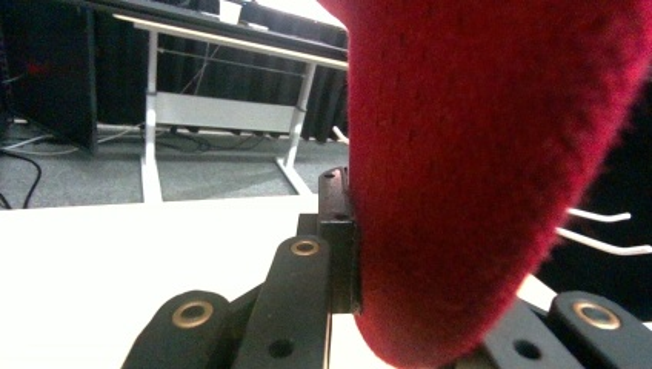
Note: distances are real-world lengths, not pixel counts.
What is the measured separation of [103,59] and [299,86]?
3.219ft

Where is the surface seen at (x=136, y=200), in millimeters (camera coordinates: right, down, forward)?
(-792, 66, 1383)

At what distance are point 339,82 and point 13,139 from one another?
1733mm

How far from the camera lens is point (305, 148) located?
2379 mm

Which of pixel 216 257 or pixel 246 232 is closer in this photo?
pixel 216 257

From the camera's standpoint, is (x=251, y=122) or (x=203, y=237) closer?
(x=203, y=237)

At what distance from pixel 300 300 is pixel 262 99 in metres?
1.946

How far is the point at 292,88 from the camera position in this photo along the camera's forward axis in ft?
6.365

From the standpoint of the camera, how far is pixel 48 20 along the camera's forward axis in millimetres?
1240

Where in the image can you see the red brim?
[475, 154]

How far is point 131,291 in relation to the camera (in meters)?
0.326

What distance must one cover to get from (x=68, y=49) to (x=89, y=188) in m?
0.538

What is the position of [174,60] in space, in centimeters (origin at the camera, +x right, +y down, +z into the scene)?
(-73.8, -60.4, 161.6)

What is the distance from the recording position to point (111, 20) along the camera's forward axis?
1535mm

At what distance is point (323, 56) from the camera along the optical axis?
3.784 feet

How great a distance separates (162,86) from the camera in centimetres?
165.8

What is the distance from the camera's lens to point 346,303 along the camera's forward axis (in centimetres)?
8.9

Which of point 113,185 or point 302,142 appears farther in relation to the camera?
point 302,142
